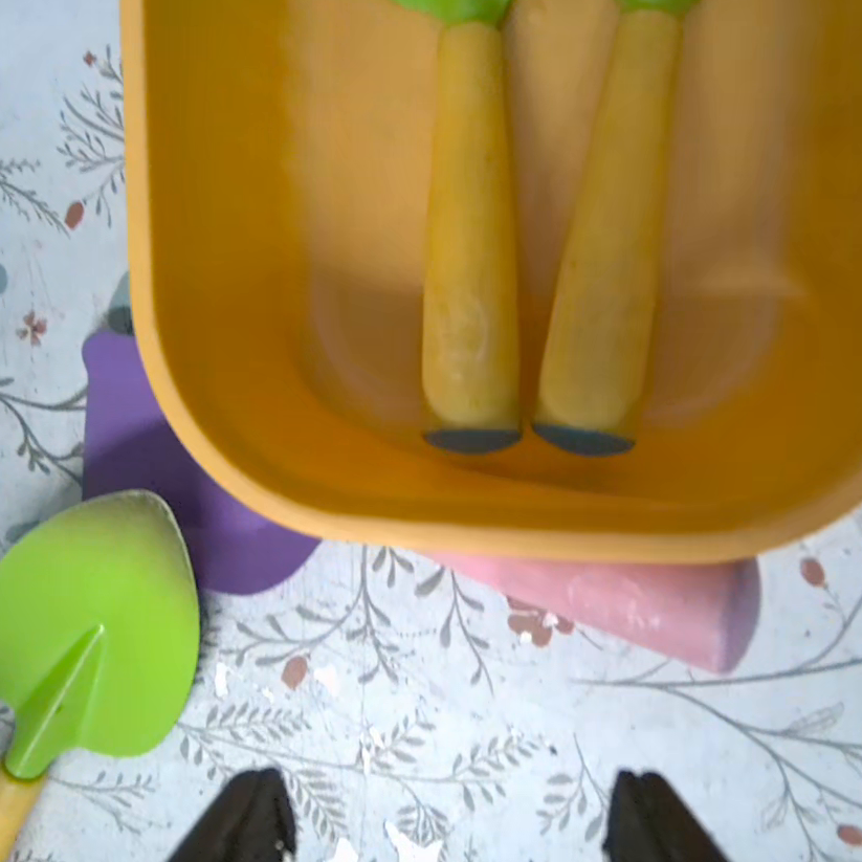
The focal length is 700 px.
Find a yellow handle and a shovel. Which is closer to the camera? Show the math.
Yellow handle: pixel (605, 295), depth ≈ 16.1 cm
Shovel: pixel (82, 622), depth ≈ 22.8 cm
Comparison: 16.1 < 22.8
Answer: yellow handle
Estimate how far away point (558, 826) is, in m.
0.21
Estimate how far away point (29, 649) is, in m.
0.23
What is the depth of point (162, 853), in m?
0.24
